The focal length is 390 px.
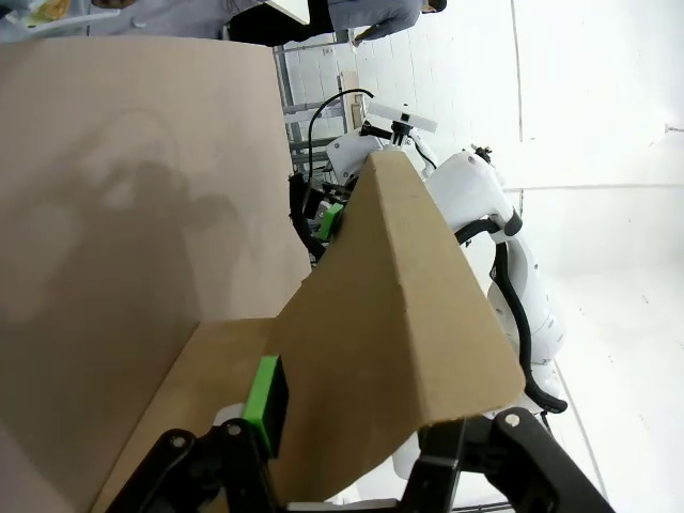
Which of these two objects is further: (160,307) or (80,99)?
(160,307)

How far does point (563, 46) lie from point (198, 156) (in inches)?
164.44

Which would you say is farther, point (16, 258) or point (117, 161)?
point (117, 161)

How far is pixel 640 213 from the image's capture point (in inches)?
154.33

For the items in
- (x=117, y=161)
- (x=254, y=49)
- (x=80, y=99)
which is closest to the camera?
(x=80, y=99)

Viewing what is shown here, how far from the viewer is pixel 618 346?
10.882ft

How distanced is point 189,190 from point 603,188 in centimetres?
483.8

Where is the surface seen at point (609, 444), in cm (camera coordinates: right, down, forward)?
(224.3, 152.6, 245.1)

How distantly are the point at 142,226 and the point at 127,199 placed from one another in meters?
0.027

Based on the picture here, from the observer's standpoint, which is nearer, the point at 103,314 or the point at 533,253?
the point at 103,314

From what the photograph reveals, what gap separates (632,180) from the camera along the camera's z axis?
146.99 inches

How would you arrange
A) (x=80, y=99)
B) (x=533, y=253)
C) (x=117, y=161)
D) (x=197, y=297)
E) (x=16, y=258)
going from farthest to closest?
(x=533, y=253) > (x=197, y=297) > (x=117, y=161) > (x=80, y=99) > (x=16, y=258)

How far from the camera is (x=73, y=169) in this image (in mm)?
203

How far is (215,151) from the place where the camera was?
1.375 ft

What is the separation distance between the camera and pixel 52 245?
0.187 m

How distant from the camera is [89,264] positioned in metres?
0.219

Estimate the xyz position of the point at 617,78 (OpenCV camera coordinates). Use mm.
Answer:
(2990, -1998, 3125)

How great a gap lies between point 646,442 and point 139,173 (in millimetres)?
3765

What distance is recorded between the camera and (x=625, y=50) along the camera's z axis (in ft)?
9.597

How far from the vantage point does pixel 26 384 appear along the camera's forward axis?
0.154 m

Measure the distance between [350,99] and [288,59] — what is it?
1618 mm

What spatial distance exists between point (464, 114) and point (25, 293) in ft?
13.308

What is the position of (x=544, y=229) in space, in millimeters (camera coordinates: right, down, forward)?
(2423, -395, 4218)
